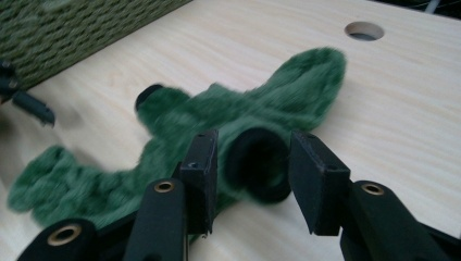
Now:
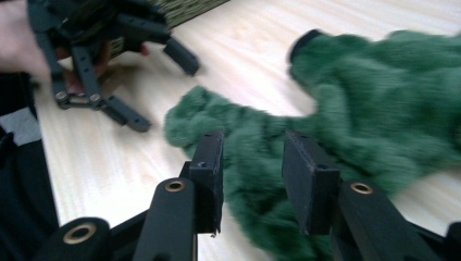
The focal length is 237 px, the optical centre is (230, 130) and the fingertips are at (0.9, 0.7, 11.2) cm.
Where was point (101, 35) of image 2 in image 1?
out of view
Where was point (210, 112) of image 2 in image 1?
[52, 176]
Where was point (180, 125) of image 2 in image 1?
[17, 195]
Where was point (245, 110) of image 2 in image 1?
[81, 171]
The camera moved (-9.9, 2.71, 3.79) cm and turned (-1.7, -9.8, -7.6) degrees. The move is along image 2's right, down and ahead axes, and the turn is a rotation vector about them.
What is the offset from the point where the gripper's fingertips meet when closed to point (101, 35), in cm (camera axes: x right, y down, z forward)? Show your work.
In image 1: out of view, so can't triangulate
Estimated depth: about 21.2 cm
Right of the camera = (x - centre x) * depth / focal length = (101 - 230) * 21.2 / 237 = -11.5 cm
Down from the camera = (y - centre y) * depth / focal length = (35 - 130) * 21.2 / 237 = -8.5 cm
From the fingertips = (right, down, depth) - fingertips = (-11.5, -8.5, 21.2) - (0.9, 0.7, 11.2) = (-12.4, -9.2, 10.0) cm
Between the fingers? no
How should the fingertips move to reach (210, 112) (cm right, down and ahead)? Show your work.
In image 1: (52, 176)
Lens distortion: small
Corrected for the turn = (52, 176) rotated by (1.7, 9.8, 7.6) degrees = (106, 146)
Parallax in x = 106 - 210 = -104 px
Pixels from centre = 106 - 230 = -124 px
Depth = (focal length * move right - pixels from centre * move ahead) / parallax = (237 * (-9.9) - (-124) * 3.79) / (-104) = (-2346.3 - (-469.96)) / (-104) = -1876.34 / (-104) = 18.0 cm
Right of the camera = (x - centre x) * depth / focal length = (210 - 230) * 18.0 / 237 = -1.5 cm
Down from the camera = (y - centre y) * depth / focal length = (112 - 130) * 18.0 / 237 = -1.4 cm
From the fingertips = (right, down, depth) - fingertips = (-1.5, -1.4, 18.0) - (0.9, 0.7, 11.2) = (-2.4, -2.1, 6.8) cm
Between the fingers? no
